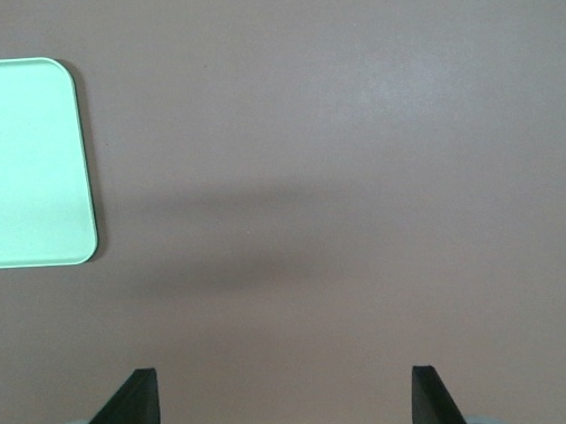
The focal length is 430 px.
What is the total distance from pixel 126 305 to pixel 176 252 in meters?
0.108

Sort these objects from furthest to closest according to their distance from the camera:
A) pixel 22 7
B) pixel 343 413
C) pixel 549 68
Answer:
1. pixel 343 413
2. pixel 22 7
3. pixel 549 68

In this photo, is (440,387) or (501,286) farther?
(501,286)

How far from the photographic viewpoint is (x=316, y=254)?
57.5 centimetres

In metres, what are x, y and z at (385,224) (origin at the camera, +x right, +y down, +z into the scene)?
(0.135, 0.017, 0.559)

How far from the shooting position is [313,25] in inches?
20.58

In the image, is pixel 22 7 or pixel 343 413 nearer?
pixel 22 7

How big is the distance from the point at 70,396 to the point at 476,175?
0.653 m

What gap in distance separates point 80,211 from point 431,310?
48.9 cm

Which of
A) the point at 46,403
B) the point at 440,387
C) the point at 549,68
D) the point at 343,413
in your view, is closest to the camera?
the point at 440,387

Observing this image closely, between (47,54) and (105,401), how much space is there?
48.5cm

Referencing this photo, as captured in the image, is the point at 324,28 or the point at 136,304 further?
the point at 136,304

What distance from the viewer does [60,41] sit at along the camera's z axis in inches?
21.88

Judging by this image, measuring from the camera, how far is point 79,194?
23.08 inches

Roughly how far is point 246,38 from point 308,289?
0.331 meters

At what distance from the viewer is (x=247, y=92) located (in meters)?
0.545

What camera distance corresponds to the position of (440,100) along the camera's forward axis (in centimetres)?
52.4

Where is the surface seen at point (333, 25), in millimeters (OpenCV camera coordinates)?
(61, -226, 520)

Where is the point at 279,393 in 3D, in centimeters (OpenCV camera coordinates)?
(-0.4, 26.1, 61.9)

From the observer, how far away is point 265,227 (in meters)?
0.575

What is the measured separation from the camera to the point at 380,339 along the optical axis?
58.9cm

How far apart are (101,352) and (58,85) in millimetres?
367

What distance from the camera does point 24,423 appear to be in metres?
0.667
